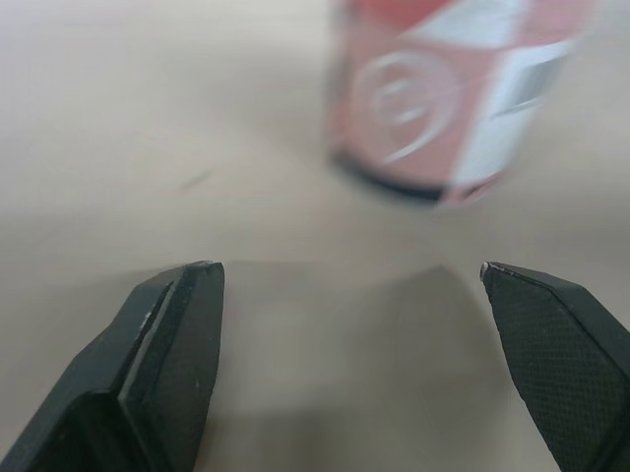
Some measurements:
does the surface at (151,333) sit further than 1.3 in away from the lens yes
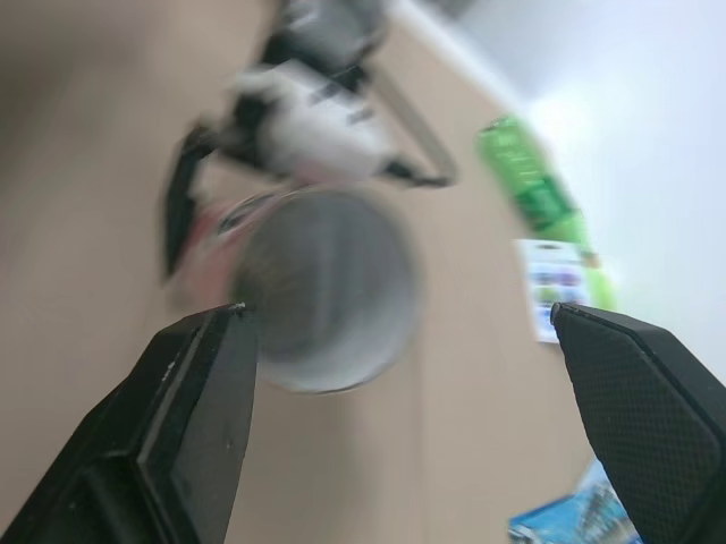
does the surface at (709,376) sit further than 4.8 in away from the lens no
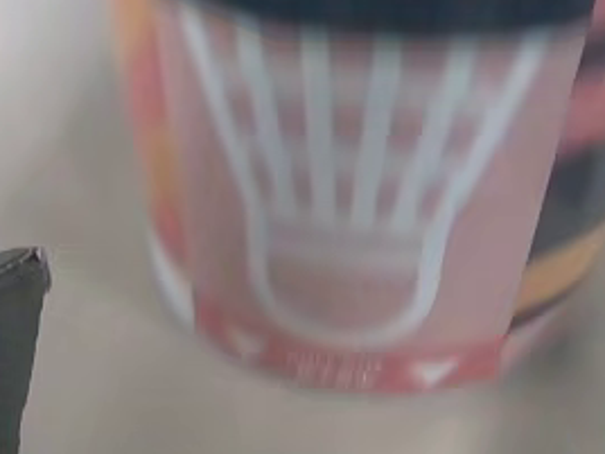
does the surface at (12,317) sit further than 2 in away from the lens yes
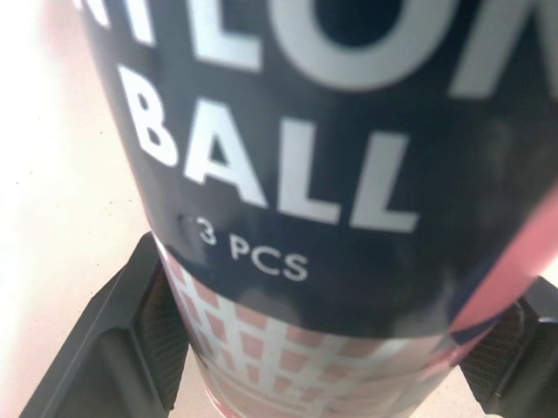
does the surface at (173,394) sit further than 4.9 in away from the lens no
